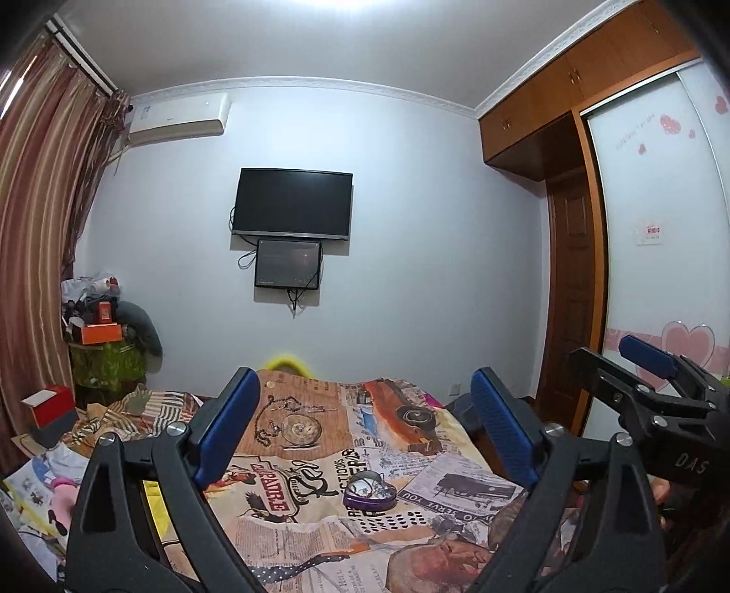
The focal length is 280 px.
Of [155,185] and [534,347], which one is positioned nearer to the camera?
[155,185]

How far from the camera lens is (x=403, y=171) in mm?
1827

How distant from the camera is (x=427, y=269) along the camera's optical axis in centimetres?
187.8

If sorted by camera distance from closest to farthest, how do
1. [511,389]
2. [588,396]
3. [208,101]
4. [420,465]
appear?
[420,465]
[588,396]
[208,101]
[511,389]

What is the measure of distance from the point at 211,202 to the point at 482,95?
7.129ft

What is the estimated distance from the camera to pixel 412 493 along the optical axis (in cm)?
46.3

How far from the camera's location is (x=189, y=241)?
1.548 metres

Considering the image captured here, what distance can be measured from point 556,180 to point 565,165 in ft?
0.862

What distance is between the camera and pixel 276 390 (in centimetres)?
91.5

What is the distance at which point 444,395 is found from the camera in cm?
194.8

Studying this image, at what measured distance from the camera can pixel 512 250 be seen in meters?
2.028

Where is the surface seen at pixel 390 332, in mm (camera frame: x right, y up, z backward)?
(163, -253, -1838)

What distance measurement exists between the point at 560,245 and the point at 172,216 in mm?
2942

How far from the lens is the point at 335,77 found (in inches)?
64.34

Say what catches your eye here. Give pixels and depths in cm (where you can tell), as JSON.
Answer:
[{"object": "curtain", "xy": [41, 219]}, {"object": "television", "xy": [292, 204], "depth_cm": 161.5}, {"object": "wall", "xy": [434, 256], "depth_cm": 188.6}, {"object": "wardrobe", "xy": [575, 91]}, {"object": "bed cover", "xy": [320, 461], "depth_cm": 60.4}, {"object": "purple heart-shaped box", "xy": [368, 491], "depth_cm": 44.6}]

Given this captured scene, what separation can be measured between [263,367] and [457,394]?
1423 millimetres

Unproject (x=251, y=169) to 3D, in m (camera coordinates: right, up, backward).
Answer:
(-0.727, 0.797, -1.550)
